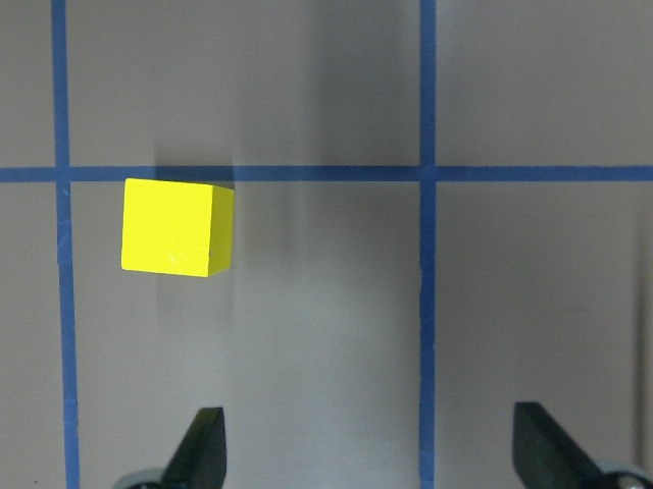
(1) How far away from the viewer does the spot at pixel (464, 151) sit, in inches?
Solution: Approx. 11.9 in.
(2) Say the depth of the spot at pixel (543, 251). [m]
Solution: Approx. 0.303 m.
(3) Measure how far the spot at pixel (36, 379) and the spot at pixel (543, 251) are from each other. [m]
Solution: Approx. 0.349 m.
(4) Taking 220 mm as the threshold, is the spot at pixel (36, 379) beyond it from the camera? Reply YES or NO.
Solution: YES.
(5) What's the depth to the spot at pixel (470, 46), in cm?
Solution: Approx. 29.9 cm.
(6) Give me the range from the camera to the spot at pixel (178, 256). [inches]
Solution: Approx. 10.3 in.
